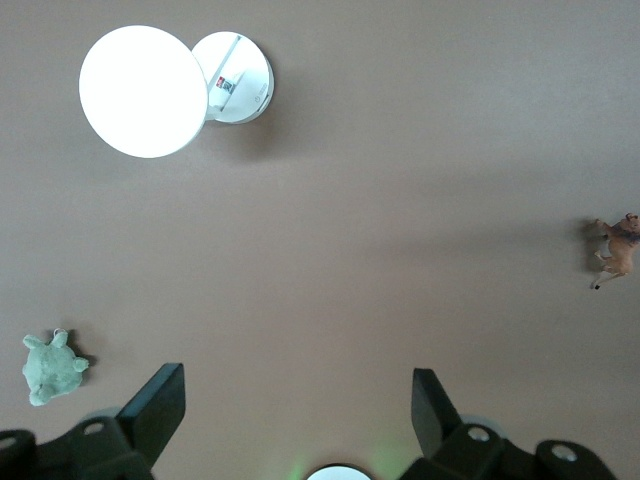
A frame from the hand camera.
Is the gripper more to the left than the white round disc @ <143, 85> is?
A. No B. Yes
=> A
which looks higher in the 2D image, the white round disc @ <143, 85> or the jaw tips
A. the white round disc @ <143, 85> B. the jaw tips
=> A
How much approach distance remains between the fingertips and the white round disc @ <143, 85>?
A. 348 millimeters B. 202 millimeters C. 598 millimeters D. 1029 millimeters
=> B
